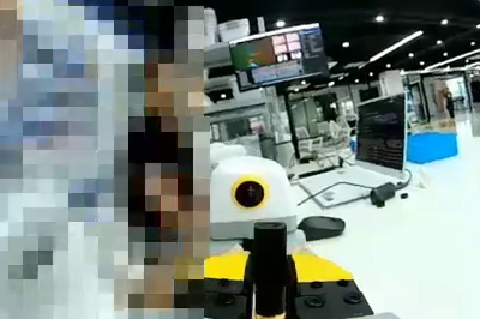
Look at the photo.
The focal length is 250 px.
What's the biggest dimension of the dark monitor located at x=282, y=55 (meters)? Leave out the unit.
0.59
Which one is less deep in the scene, the blue box located at x=426, y=148 or the dark monitor located at x=282, y=55?
blue box
